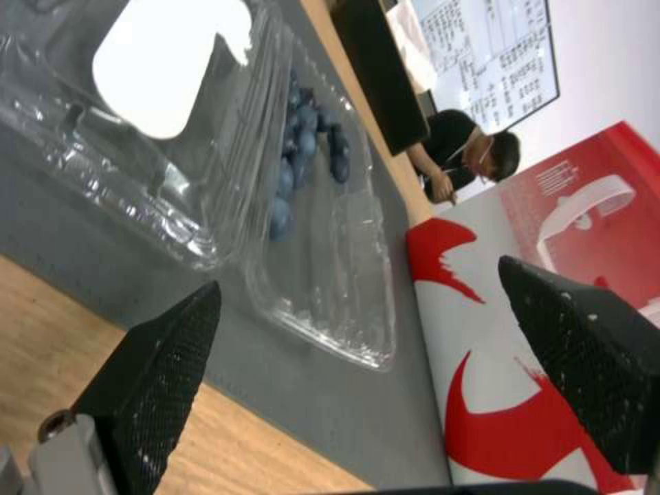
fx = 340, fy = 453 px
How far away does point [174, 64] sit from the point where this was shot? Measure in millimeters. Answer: 137 millimeters.
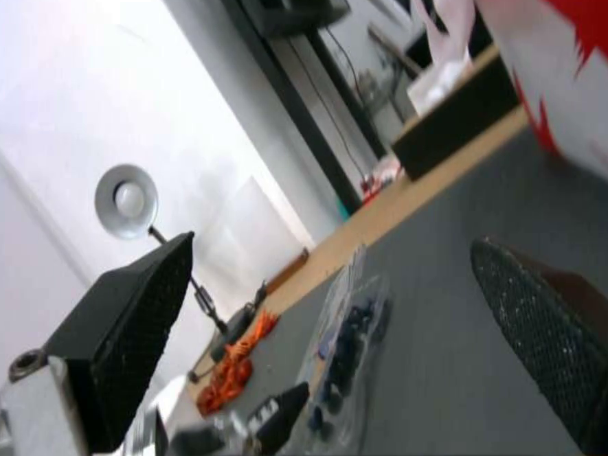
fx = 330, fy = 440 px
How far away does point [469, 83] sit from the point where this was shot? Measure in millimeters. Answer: 577 millimeters.
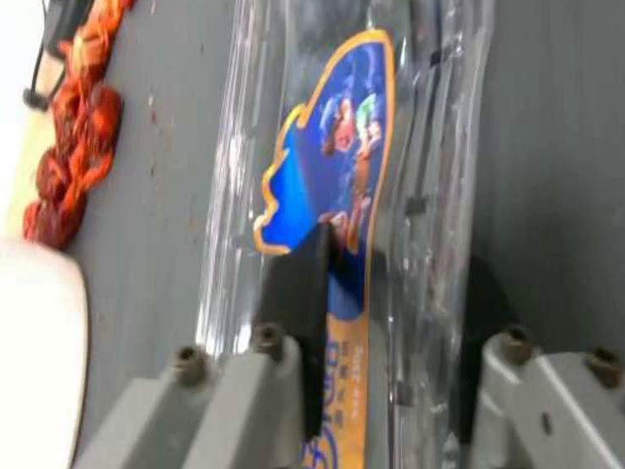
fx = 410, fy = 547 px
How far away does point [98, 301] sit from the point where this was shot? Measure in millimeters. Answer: 324 millimeters.
